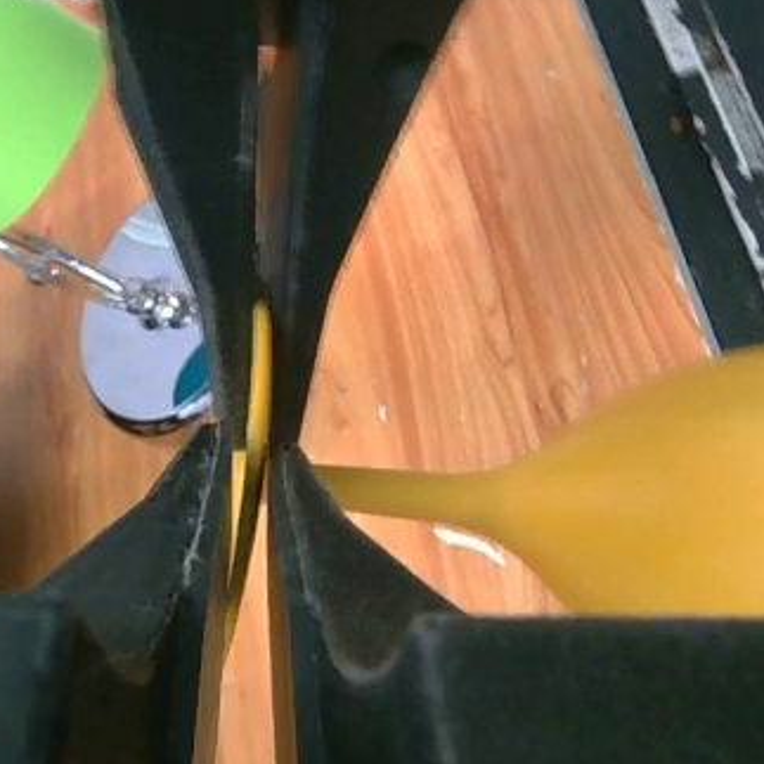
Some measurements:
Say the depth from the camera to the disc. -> about 49.5cm
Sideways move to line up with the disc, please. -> 6.1cm left
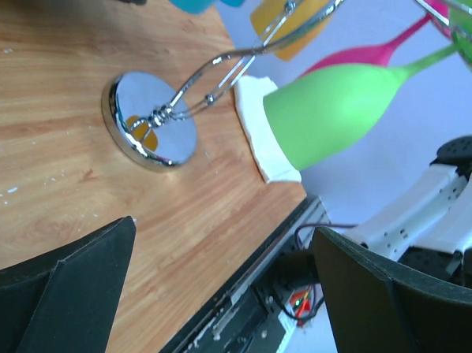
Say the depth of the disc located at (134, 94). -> about 39.9cm
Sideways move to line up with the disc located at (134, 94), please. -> 12.2cm left
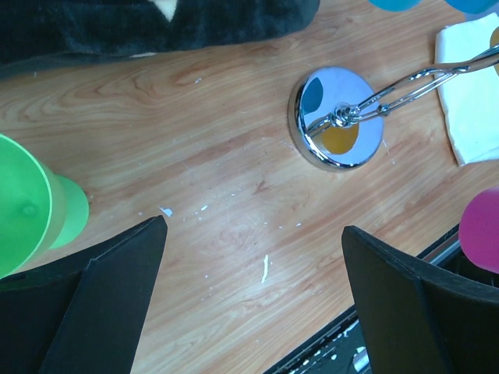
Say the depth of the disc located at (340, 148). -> about 40.6cm
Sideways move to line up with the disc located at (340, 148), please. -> 11.0cm right
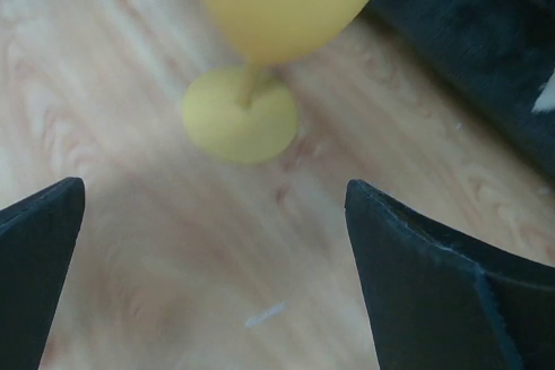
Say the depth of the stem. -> about 24.4cm
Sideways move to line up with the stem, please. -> 1.7cm right
